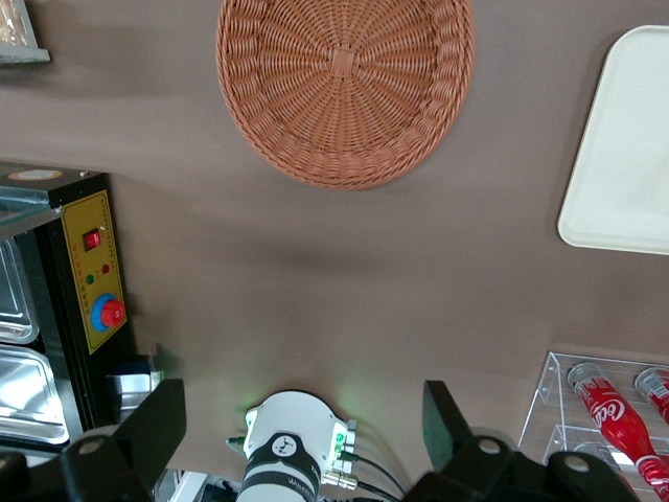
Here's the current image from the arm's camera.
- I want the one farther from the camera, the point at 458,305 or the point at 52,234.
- The point at 458,305.
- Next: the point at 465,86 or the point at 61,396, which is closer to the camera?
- The point at 465,86.
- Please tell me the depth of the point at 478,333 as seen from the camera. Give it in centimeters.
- About 63.5 centimeters.
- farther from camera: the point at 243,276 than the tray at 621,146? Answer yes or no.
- Yes.
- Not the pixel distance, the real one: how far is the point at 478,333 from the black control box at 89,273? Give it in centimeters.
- About 58.5 centimeters.
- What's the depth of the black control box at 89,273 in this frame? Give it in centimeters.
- About 57.3 centimeters.
